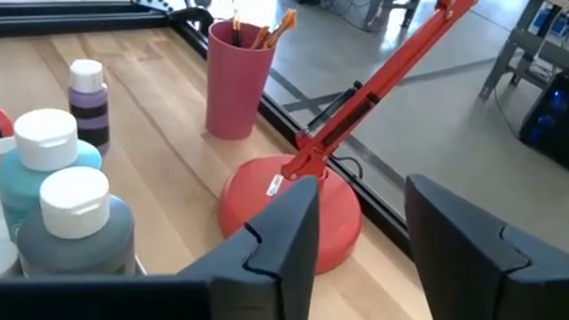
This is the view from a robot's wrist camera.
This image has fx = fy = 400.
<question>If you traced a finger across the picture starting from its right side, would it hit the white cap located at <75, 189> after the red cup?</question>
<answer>Yes</answer>
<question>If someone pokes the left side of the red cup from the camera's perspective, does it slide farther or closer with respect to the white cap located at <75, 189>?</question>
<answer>Farther</answer>
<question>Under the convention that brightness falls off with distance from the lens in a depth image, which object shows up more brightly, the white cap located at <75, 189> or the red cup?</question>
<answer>The white cap</answer>
